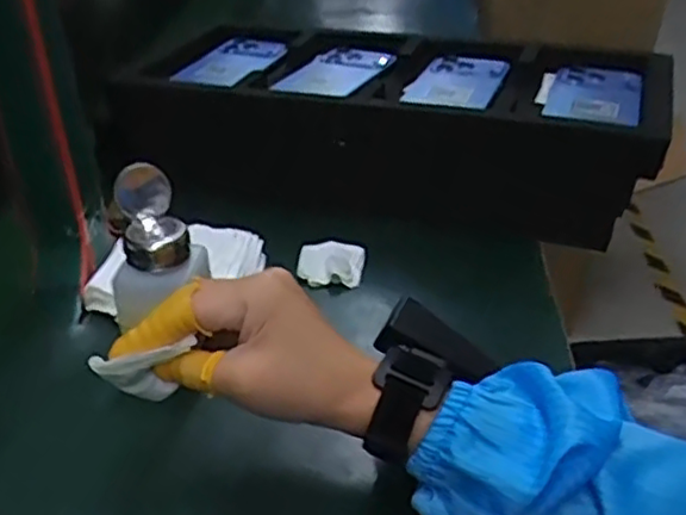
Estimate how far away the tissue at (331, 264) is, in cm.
61.4
